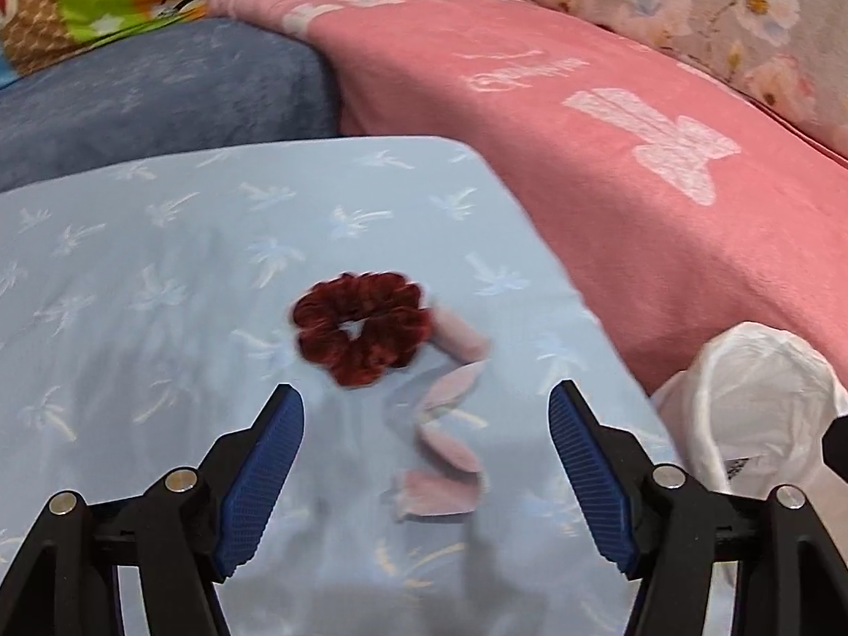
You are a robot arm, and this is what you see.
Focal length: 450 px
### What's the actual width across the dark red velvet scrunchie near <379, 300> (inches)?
3.1 in

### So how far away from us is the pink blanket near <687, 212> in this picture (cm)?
39.4 cm

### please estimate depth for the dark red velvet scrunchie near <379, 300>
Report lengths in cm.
27.6 cm

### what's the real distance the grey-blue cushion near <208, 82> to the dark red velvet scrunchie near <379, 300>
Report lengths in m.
0.514 m

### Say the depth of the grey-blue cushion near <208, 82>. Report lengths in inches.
22.4 in

